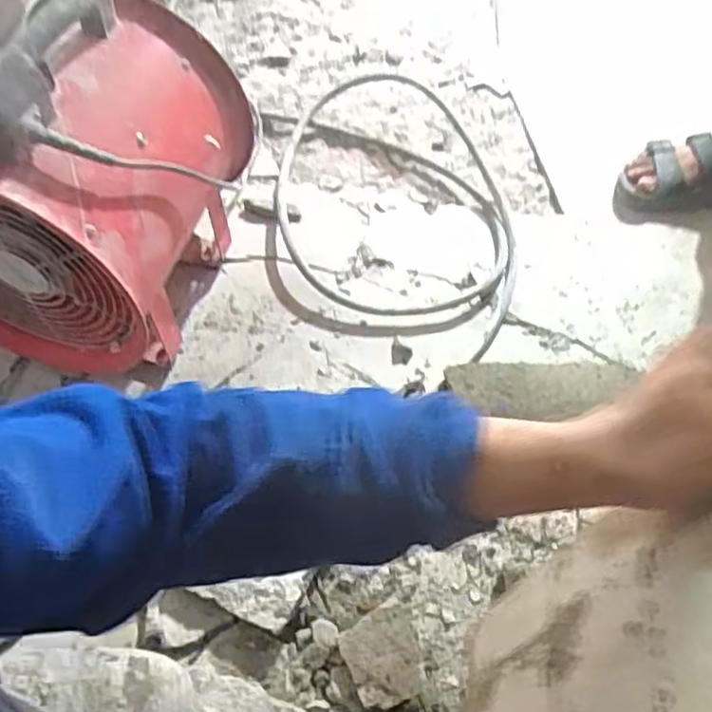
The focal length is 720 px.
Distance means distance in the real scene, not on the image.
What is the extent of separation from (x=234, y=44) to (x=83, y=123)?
2.272 ft

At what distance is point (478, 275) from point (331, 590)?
0.470 m

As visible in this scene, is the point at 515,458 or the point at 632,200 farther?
the point at 632,200

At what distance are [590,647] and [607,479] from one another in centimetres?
14.5

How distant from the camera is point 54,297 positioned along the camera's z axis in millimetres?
737

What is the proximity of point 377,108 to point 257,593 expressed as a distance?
835 mm

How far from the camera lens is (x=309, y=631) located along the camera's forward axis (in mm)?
717

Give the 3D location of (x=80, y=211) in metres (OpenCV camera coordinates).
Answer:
(-0.241, -0.127, 0.630)

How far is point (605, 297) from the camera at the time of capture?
964mm

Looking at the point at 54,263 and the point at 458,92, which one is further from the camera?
the point at 458,92

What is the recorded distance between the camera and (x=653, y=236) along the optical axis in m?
1.041

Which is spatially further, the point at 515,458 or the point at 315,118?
the point at 315,118

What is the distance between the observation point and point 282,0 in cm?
132.6

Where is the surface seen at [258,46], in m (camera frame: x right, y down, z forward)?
(-0.171, -0.546, 1.268)

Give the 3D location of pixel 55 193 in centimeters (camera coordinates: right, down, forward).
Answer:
(-26.3, -14.2, 63.0)

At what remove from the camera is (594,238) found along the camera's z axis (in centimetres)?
102.6

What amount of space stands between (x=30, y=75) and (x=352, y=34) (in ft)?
2.771

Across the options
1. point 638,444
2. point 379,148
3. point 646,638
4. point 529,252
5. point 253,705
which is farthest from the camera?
point 379,148

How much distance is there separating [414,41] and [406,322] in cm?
68.2

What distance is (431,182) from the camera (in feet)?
3.616

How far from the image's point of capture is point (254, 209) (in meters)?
1.018

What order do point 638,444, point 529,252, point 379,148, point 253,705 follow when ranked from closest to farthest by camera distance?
point 638,444
point 253,705
point 529,252
point 379,148

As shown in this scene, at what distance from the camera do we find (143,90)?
70.9 cm
